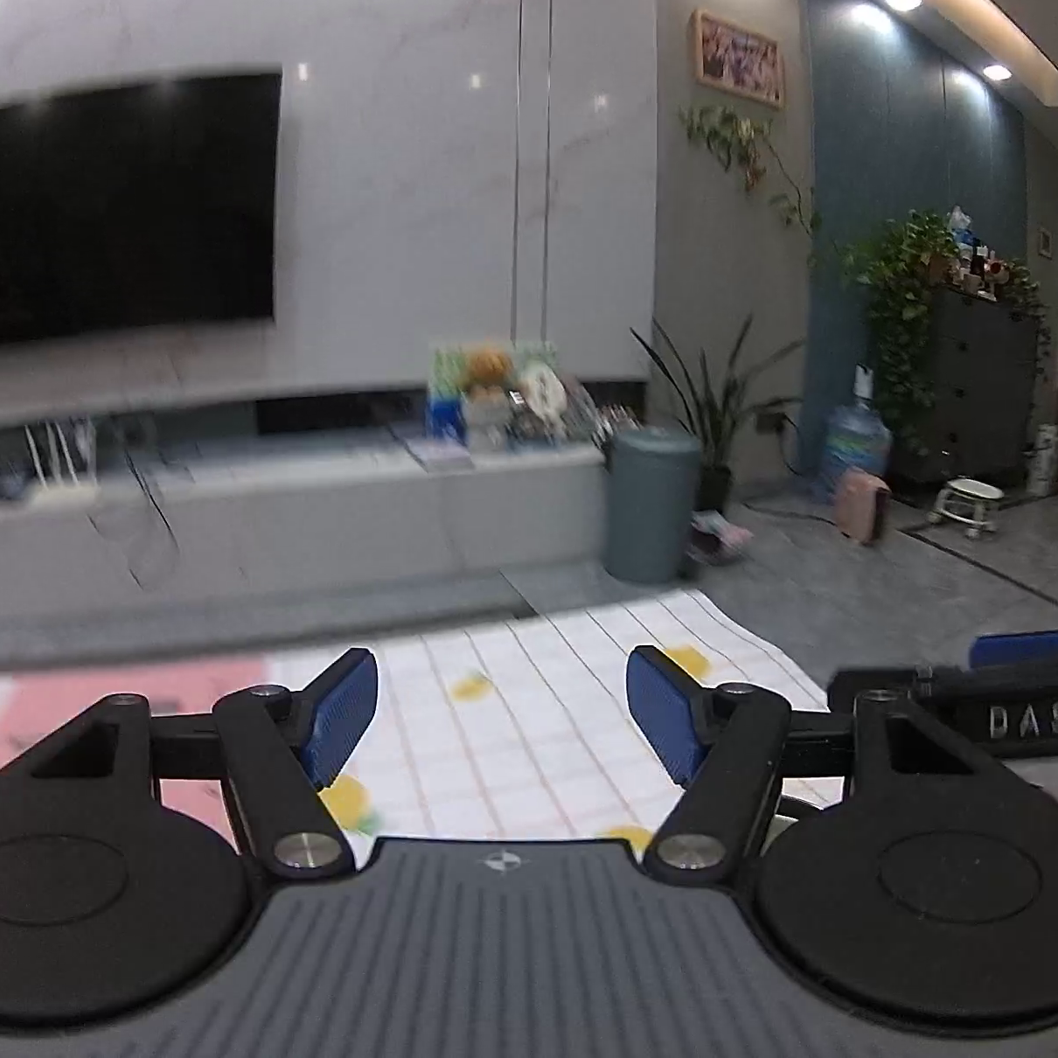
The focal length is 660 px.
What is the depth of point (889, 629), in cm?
148.9
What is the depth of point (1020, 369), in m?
2.48
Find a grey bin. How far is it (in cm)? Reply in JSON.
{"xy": [656, 468], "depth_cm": 167.1}
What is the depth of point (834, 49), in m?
1.97
